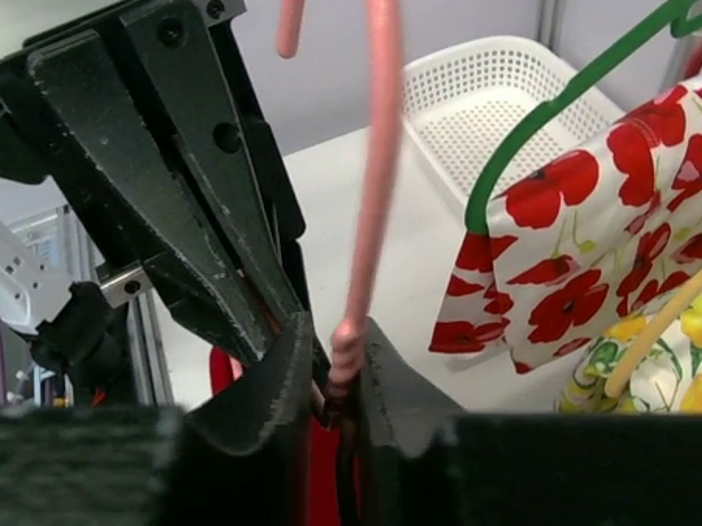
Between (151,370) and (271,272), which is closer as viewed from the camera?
(271,272)

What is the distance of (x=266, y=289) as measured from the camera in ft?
0.58

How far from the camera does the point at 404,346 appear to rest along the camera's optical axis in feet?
2.28

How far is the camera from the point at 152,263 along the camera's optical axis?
0.21 m

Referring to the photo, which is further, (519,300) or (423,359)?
(423,359)

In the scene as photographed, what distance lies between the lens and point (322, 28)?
833mm

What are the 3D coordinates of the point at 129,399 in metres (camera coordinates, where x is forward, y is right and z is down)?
(0.688, -0.258, 0.160)

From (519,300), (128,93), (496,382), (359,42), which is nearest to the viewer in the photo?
(128,93)

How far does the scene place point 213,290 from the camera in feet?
0.58

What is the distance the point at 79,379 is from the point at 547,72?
0.75 m

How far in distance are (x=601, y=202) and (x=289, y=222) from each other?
0.697 ft

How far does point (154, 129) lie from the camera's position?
0.17 meters

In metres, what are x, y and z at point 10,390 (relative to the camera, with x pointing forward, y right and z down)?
(0.731, -0.425, 0.160)

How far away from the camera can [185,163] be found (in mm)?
174

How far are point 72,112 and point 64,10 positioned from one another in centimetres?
2.9

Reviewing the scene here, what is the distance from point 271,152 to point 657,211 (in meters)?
0.28

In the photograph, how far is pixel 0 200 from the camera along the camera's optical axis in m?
0.85
